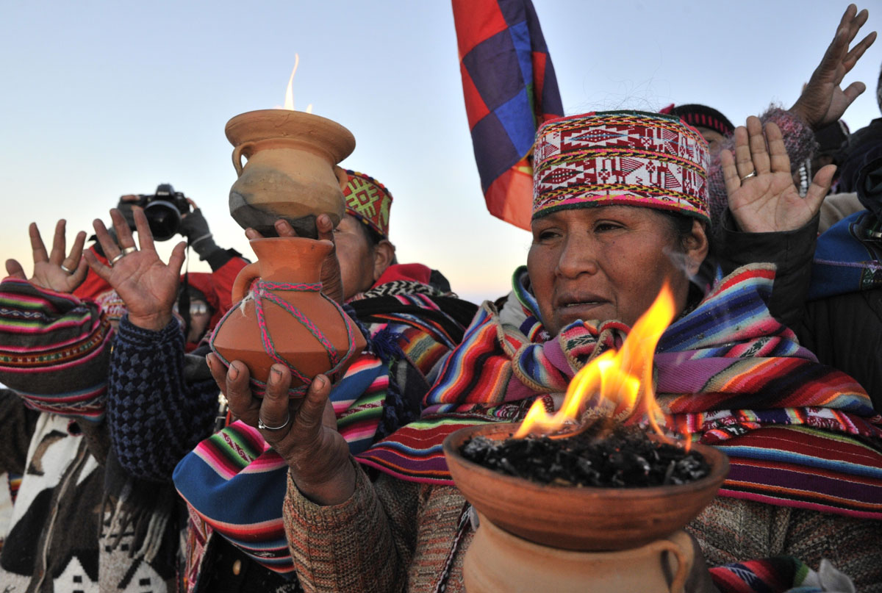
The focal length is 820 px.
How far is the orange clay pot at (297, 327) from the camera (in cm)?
83.3
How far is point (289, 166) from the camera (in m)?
0.873
